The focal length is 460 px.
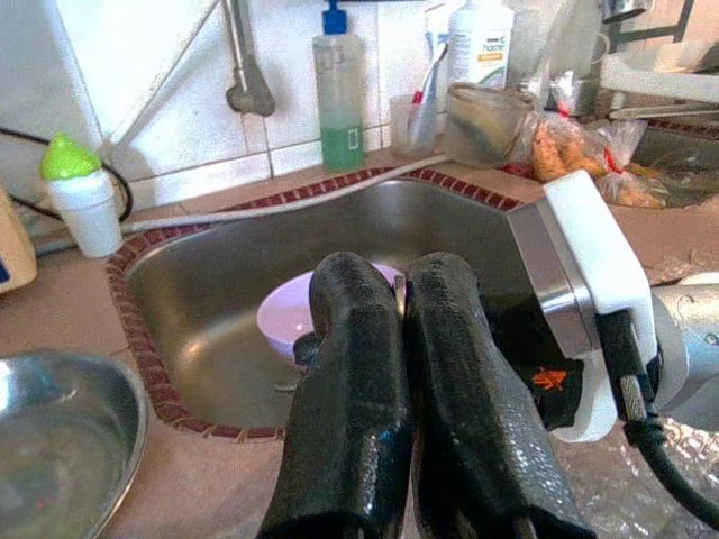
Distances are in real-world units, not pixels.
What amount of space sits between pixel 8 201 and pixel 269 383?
0.291 m

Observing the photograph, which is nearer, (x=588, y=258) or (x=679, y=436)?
(x=588, y=258)

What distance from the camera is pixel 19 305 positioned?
381mm

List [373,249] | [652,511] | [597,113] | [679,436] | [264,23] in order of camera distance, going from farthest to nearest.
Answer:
[597,113] → [373,249] → [264,23] → [679,436] → [652,511]

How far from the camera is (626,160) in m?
0.520

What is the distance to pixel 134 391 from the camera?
0.838 feet

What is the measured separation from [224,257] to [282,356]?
19.3cm

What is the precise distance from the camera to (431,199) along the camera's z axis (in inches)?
24.56

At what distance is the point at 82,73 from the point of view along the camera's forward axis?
47.0 cm

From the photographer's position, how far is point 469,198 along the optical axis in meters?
0.575

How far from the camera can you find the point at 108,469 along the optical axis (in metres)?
0.241

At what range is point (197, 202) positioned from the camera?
572 millimetres

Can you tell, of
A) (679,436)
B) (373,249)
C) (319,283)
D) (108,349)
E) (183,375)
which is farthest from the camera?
(373,249)

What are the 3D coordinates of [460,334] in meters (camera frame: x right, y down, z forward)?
(0.015, 0.010, 0.069)

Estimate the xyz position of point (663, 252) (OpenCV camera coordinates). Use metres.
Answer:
(0.284, -0.019, 0.423)

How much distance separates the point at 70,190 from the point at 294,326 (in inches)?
9.38

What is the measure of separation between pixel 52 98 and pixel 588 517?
1.888ft

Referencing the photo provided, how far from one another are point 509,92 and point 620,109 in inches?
13.15

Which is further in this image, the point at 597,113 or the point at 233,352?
the point at 597,113

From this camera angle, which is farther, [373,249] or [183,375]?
[373,249]

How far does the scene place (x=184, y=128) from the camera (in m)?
0.551

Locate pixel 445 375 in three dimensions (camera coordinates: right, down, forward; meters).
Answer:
(0.012, 0.015, 0.064)

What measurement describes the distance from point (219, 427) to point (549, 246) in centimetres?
22.0
